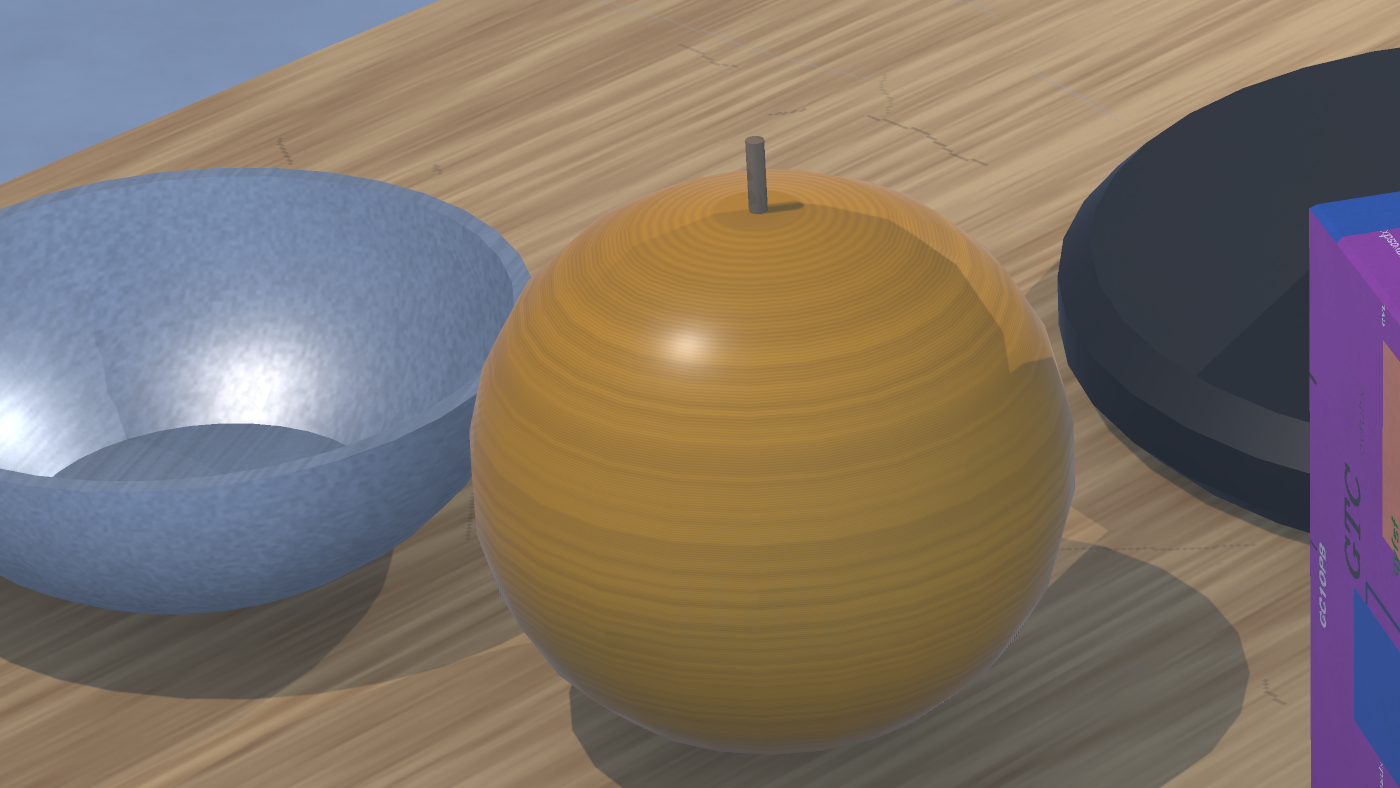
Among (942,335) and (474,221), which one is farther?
(474,221)

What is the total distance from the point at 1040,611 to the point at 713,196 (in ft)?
0.285

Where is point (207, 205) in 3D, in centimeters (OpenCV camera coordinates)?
(-7.4, -2.8, 86.2)

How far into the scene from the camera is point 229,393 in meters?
0.859

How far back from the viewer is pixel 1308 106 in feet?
2.959

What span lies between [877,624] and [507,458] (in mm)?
54

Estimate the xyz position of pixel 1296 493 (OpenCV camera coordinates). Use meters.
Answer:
(0.085, 0.014, 0.810)

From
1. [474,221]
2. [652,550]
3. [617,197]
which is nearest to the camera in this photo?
[652,550]

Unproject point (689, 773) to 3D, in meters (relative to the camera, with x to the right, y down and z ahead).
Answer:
(-0.001, 0.051, 0.770)

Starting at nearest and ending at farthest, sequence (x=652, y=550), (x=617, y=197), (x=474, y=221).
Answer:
(x=652, y=550)
(x=474, y=221)
(x=617, y=197)

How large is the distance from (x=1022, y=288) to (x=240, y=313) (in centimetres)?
12.3

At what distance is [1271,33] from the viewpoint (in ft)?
3.182

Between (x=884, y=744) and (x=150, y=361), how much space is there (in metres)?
0.148

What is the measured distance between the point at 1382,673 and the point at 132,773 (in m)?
0.176

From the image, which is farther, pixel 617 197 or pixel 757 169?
pixel 617 197

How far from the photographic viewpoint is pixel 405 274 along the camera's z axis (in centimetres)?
85.3

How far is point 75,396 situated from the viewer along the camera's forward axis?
85.5cm

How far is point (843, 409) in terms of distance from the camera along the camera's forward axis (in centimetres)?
72.9

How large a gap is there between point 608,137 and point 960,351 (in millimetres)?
217

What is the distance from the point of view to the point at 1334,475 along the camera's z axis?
2.351 feet

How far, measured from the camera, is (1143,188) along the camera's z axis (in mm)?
879

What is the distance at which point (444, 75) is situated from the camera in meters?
0.972

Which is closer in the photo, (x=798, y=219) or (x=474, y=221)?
(x=798, y=219)
